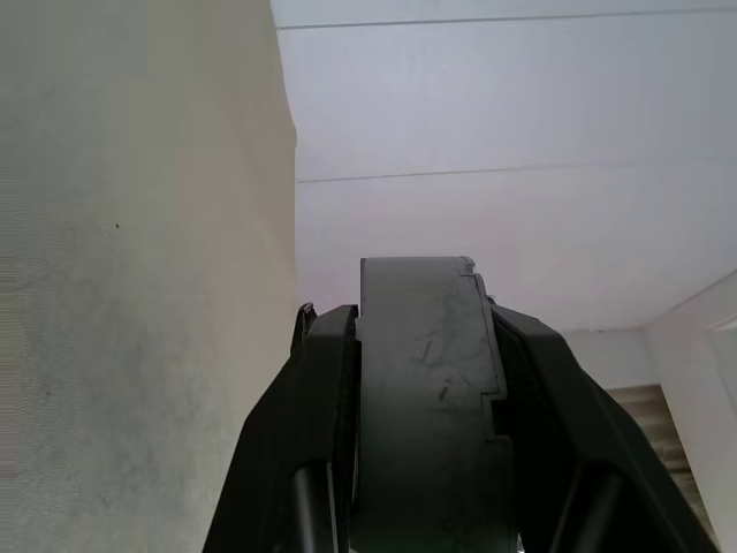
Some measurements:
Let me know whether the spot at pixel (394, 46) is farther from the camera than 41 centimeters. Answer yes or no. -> yes
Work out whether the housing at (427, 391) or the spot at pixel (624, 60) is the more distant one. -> spot at pixel (624, 60)
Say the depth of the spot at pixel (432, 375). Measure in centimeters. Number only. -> 7.7
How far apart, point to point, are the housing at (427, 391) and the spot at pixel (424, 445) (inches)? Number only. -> 0.3
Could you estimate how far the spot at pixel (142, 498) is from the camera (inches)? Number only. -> 8.7
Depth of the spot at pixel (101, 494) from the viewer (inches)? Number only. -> 7.3
